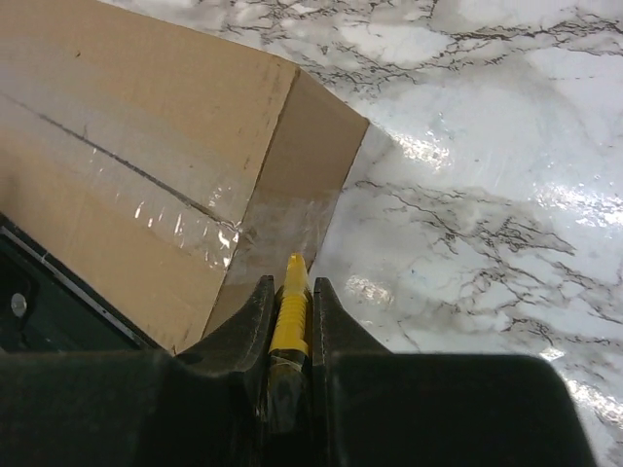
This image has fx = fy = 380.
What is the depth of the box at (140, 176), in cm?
21.8
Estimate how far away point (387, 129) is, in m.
0.256
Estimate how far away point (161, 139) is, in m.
0.203
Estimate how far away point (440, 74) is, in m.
0.240
